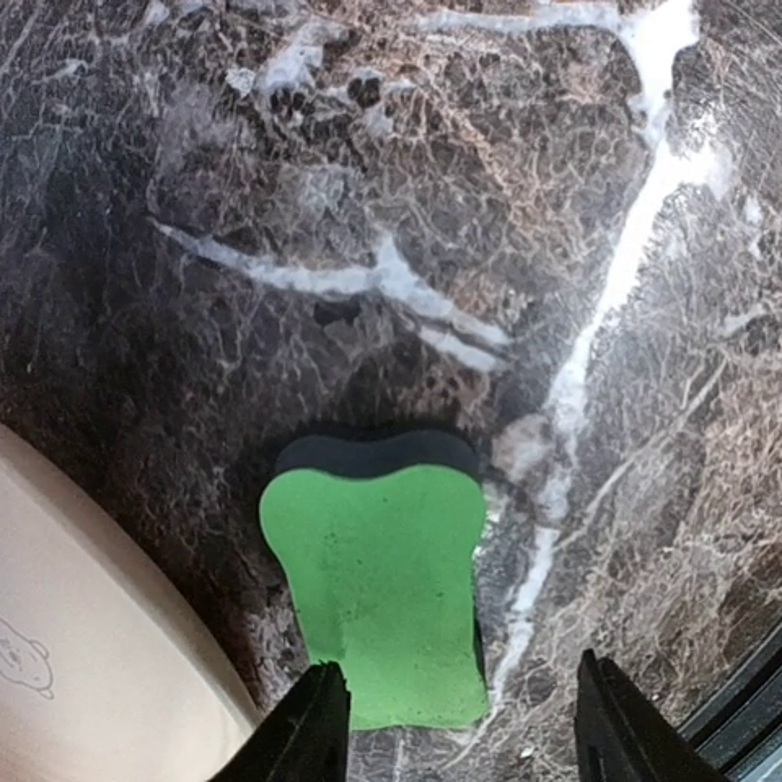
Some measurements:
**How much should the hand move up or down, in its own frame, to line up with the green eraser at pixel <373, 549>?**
25 mm up.

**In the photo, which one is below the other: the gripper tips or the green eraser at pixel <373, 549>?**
The gripper tips.

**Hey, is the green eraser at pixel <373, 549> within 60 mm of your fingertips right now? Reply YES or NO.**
YES.

